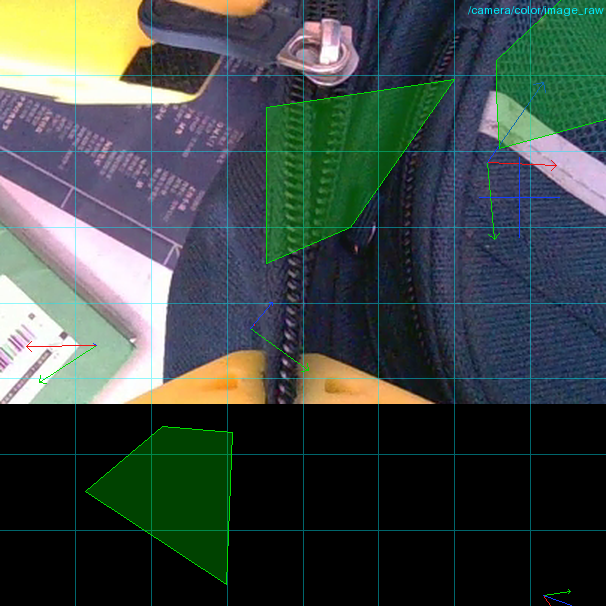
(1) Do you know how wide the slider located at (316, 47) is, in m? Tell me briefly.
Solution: Just about 0.011 m.
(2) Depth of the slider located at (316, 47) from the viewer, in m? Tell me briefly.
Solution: Close to 0.091 m.
